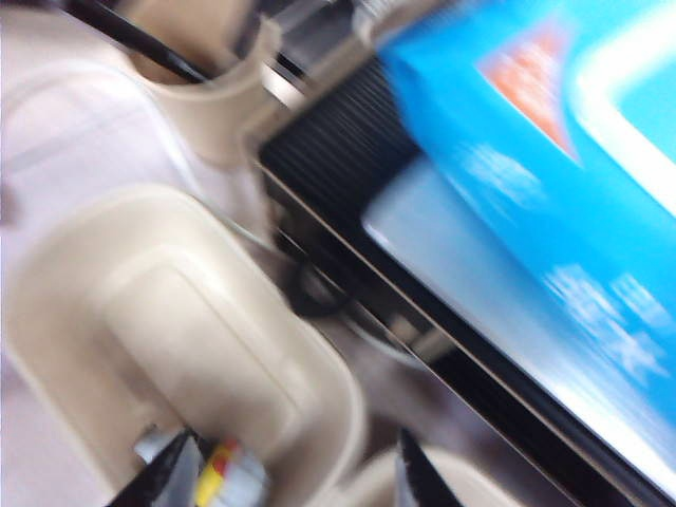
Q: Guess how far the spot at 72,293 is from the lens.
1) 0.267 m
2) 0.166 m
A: 1
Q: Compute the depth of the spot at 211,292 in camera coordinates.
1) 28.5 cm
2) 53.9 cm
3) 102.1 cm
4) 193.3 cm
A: 1
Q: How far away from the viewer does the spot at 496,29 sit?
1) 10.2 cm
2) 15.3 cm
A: 2
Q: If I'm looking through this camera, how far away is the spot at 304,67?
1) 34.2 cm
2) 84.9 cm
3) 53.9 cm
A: 1
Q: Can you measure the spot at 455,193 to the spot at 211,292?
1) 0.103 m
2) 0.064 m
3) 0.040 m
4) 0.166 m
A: 4
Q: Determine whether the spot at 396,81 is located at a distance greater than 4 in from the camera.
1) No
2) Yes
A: 2
